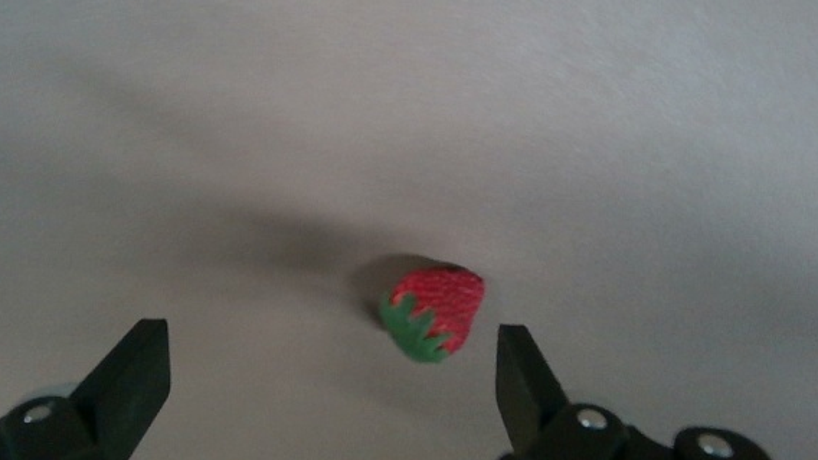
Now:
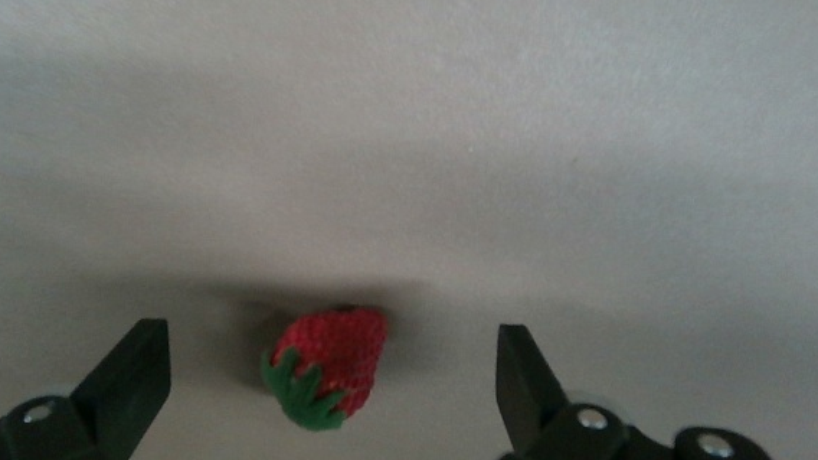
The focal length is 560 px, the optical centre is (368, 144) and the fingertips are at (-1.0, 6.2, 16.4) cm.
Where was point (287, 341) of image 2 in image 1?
[405, 287]
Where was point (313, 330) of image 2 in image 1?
[426, 282]
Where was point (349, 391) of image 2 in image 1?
[452, 335]
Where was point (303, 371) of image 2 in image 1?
[418, 312]
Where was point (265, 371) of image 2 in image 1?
[384, 308]
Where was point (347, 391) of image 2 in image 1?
[451, 334]
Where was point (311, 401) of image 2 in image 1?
[423, 338]
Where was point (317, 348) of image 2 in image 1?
[430, 296]
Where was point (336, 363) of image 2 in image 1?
[446, 311]
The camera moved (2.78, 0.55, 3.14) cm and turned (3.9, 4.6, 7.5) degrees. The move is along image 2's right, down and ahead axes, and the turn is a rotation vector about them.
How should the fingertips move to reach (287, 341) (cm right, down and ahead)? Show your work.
Match in image 1: (405, 287)
Lens distortion: small
With the camera's turn undone = (405, 287) rotated by (-3.9, -4.6, -7.5) degrees = (382, 324)
Parallax in x = 382 - 287 = 95 px
Pixels from centre = 382 - 368 = 14 px
Depth = (focal length * move right - pixels from centre * move ahead) / parallax = (560 * 2.78 - 14 * 3.14) / 95 = (1556.8 - 43.96) / 95 = 1512.84 / 95 = 15.9 cm
Right of the camera = (x - centre x) * depth / focal length = (287 - 368) * 15.9 / 560 = -2.3 cm
Down from the camera = (y - centre y) * depth / focal length = (341 - 144) * 15.9 / 560 = 5.6 cm
From the fingertips = (right, down, depth) - fingertips = (-2.3, 5.6, 15.9) - (-1.0, 6.2, 16.4) = (-1.3, -0.6, -0.5) cm
Between the fingers? yes
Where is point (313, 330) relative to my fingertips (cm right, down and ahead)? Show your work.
Match in image 1: (426, 282)
Lens distortion: small
With the camera's turn undone = (426, 282) rotated by (-3.9, -4.6, -7.5) degrees = (402, 316)
Parallax in x = 402 - 313 = 89 px
Pixels from centre = 402 - 368 = 34 px
Depth = (focal length * move right - pixels from centre * move ahead) / parallax = (560 * 2.78 - 34 * 3.14) / 89 = (1556.8 - 106.76) / 89 = 1450.04 / 89 = 16.3 cm
Right of the camera = (x - centre x) * depth / focal length = (313 - 368) * 16.3 / 560 = -1.6 cm
Down from the camera = (y - centre y) * depth / focal length = (330 - 144) * 16.3 / 560 = 5.4 cm
From the fingertips = (right, down, depth) - fingertips = (-1.6, 5.4, 16.3) - (-1.0, 6.2, 16.4) = (-0.6, -0.8, -0.1) cm
Between the fingers? yes
